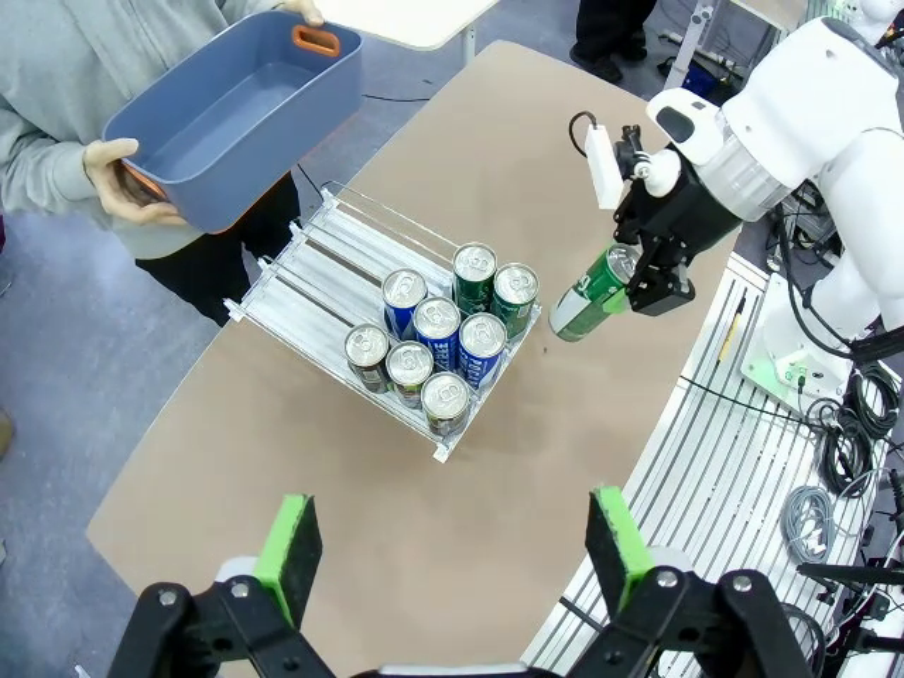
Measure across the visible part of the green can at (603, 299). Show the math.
Real size ≈ 5.3 cm
Endpoints: (580, 278), (618, 313)
Apparent size = √((618 − 580)² + (313 − 278)²) = 52 px
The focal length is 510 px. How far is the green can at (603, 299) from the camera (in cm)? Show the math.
Distance = focal length × real size / apparent size = 510 × 5.3 / 52 = 52.0 cm
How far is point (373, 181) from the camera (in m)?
0.788
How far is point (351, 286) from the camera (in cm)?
71.7
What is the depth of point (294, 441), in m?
0.643
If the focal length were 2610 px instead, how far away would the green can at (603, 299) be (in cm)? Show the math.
Distance = focal length × real size / apparent size = 2610 × 5.3 / 52 = 266.0 cm
